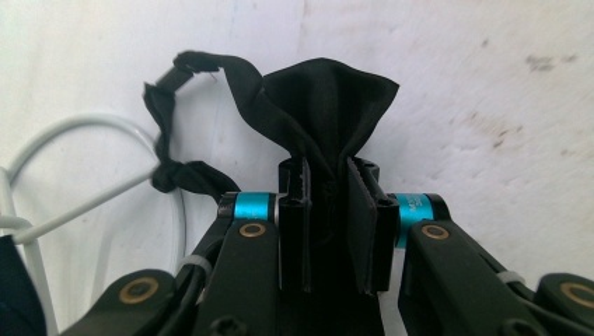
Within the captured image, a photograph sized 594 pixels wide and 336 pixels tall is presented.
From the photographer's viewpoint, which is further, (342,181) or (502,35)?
(502,35)

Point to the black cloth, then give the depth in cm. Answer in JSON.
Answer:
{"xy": [322, 105], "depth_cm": 9.1}

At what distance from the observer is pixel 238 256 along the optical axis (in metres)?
0.06

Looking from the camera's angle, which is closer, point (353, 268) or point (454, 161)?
point (353, 268)

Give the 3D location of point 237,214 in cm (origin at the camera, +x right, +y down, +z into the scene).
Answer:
(-1.6, 1.2, 8.0)

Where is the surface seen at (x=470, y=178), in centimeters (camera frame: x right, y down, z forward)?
(6.8, 0.4, 11.9)

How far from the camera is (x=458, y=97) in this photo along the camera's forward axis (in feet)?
0.41

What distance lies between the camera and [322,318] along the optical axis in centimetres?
8.5

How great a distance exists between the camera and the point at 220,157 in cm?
14.9

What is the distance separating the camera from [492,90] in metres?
0.12

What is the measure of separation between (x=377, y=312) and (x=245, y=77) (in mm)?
82

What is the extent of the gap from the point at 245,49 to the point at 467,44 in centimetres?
10.1

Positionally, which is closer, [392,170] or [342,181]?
[342,181]

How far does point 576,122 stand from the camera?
0.11 meters

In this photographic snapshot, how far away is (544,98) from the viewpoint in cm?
11.6

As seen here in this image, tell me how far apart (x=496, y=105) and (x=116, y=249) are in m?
0.19

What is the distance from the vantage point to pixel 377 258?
7.1 centimetres

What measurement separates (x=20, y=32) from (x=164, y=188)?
15.9 centimetres
